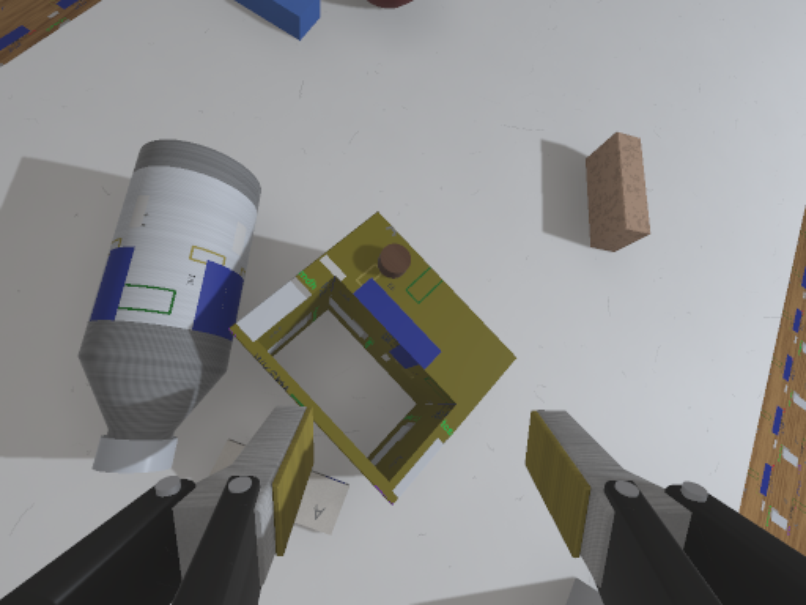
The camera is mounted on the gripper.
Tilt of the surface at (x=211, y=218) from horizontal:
33°
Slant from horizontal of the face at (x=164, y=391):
42°
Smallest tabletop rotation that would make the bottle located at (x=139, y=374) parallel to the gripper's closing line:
87°
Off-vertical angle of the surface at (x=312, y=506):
90°
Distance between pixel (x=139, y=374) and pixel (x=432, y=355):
125 mm
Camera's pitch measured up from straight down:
20°
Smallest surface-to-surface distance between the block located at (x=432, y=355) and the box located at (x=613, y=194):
150 mm
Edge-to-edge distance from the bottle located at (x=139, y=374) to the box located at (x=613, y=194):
247 mm
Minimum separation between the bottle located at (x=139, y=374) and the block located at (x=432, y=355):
5 mm
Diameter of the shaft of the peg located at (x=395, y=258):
15 mm
